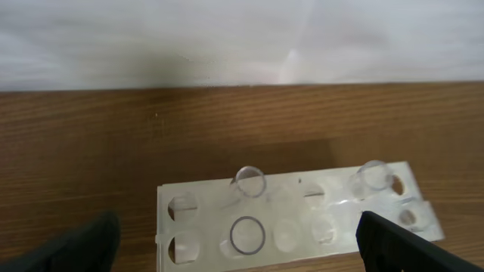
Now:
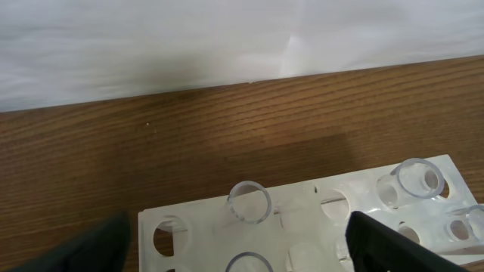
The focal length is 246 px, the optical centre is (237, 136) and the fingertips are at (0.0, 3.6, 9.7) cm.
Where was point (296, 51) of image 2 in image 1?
[294, 62]
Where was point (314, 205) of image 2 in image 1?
[297, 192]
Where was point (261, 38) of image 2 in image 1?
[264, 49]
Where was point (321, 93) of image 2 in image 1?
[312, 101]
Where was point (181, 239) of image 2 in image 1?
[182, 215]
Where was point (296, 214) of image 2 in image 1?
[282, 198]
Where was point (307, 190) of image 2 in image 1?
[293, 180]
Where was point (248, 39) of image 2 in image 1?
[252, 49]
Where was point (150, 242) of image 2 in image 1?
[166, 210]
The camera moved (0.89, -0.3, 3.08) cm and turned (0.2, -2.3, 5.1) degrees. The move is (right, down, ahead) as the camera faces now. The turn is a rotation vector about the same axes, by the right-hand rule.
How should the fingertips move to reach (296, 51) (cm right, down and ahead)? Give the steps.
In image 1: (294, 62)
Lens distortion: small
Corrected for the turn = (294, 62) rotated by (-0.2, 2.3, -5.1) degrees = (298, 57)
Shift in y = 57 - 51 = 6 px, too small to triangulate
Depth ≈ 24.7 cm
Right of the camera ≈ 5.9 cm
Down from the camera ≈ -8.7 cm
From the fingertips = (right, down, depth) - fingertips = (5.9, -8.7, 24.7) - (0.0, 3.6, 9.7) = (5.9, -12.3, 15.0) cm
Between the fingers? no
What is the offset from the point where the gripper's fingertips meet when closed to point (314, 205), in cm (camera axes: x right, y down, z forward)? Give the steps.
In image 1: (297, 192)
Lens distortion: small
Corrected for the turn = (297, 192) rotated by (-0.2, 2.3, -5.1) degrees = (312, 187)
Shift in y = 187 - 205 = -18 px
Pixels from centre = 187 - 136 = 51 px
Depth = (focal length · move down - pixels from centre · move ahead) / shift = (246 · (-0.3) - 51 · 3.08) / (-18) = (-73.8 - 157.08) / (-18) = -230.88 / (-18) = 12.8 cm
Right of the camera = (x - centre x) · depth / focal length = (314 - 237) · 12.8 / 246 = 4.0 cm
Down from the camera = (y - centre y) · depth / focal length = (205 - 136) · 12.8 / 246 = 3.6 cm
From the fingertips = (right, down, depth) - fingertips = (4.0, 3.6, 12.8) - (0.0, 3.6, 9.7) = (4.0, 0.0, 3.1) cm
Between the fingers? no
